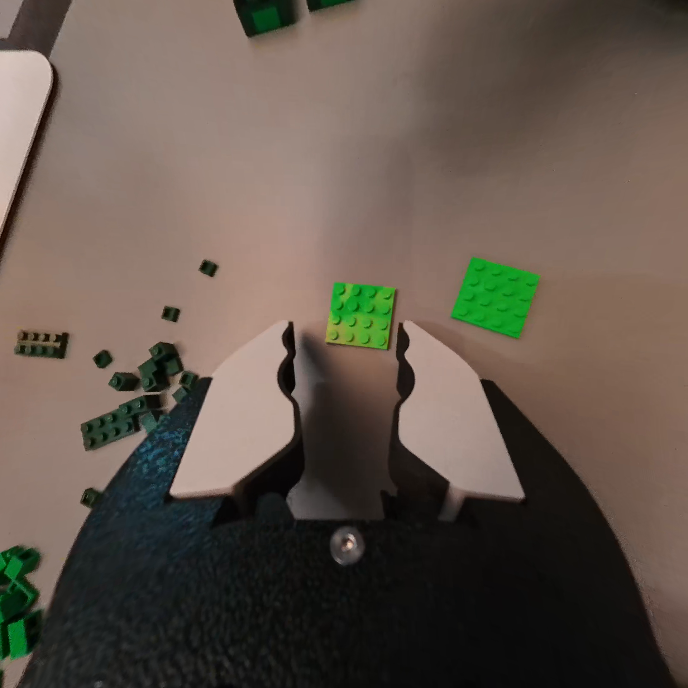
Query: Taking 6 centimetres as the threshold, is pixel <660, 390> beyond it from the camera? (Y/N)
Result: Y
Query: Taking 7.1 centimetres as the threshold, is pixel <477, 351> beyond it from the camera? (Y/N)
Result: Y
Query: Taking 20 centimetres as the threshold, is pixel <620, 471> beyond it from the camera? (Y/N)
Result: N
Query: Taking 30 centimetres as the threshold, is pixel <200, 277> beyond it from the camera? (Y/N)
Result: N
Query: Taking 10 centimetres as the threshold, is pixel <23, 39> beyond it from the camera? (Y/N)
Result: Y
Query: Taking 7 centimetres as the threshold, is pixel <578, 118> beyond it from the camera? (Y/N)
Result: Y
